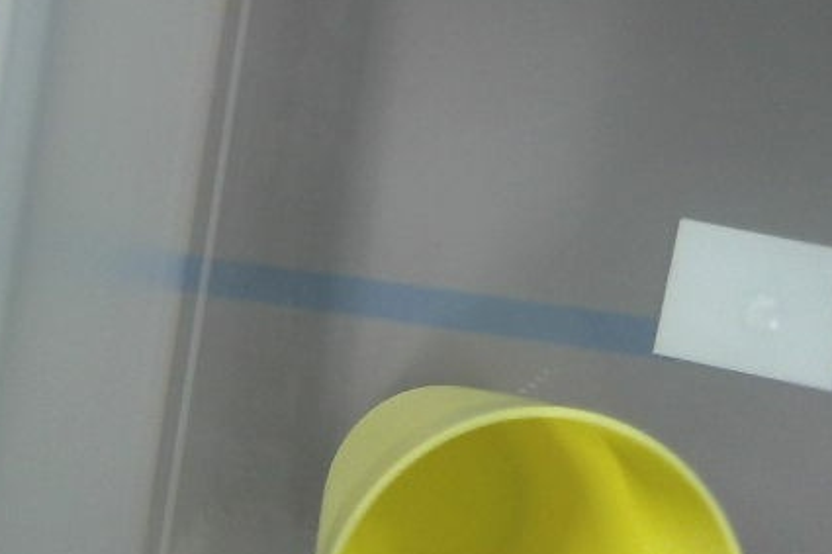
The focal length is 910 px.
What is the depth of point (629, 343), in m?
0.232
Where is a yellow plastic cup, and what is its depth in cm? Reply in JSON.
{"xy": [535, 506], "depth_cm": 22.1}
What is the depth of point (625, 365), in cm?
23.2
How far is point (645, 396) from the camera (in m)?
0.232
